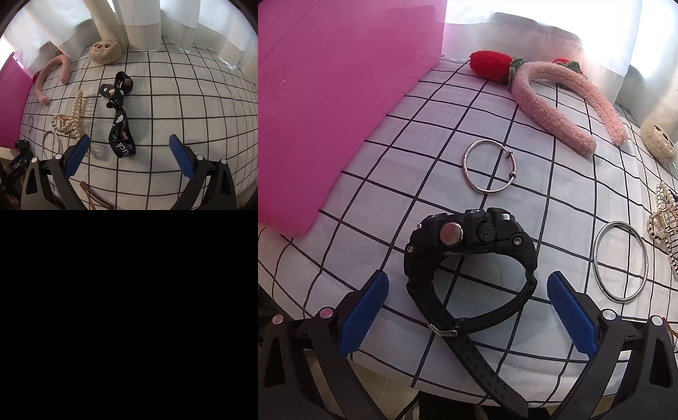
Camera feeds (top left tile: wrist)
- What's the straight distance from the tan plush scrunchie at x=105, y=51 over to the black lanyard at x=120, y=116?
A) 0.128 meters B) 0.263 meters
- A)
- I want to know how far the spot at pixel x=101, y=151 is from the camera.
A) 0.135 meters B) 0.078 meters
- A)
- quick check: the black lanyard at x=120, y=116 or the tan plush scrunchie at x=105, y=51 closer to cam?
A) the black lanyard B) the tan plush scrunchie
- A)
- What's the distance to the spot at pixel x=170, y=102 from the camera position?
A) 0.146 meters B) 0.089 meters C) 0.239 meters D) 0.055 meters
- A)
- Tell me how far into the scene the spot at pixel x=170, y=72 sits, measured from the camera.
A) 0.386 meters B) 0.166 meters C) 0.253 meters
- B)
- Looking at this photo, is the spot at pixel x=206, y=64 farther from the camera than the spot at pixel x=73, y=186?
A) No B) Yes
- B)
